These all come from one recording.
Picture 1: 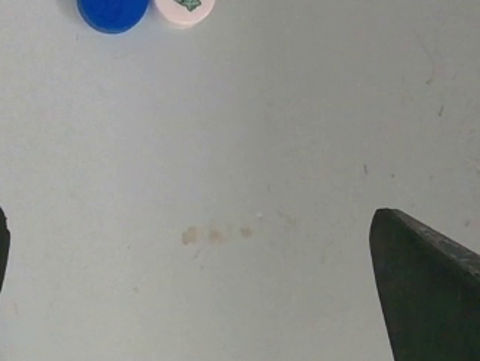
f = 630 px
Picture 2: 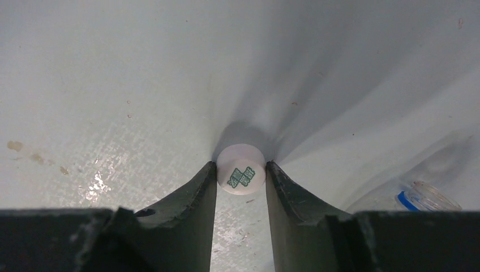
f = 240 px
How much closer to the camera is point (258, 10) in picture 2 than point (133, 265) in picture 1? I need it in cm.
18.5cm.
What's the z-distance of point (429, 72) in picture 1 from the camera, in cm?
32.5cm.
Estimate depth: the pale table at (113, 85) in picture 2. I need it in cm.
12.2cm.
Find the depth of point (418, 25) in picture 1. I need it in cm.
31.9cm.
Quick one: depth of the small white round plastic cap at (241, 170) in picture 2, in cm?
14.0cm.
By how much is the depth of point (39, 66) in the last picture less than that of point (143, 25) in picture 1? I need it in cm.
16.0cm.
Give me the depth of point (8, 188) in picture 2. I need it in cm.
15.7cm.
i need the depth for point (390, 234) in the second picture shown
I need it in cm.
3.2cm.
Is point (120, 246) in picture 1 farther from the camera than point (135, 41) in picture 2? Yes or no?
Yes.
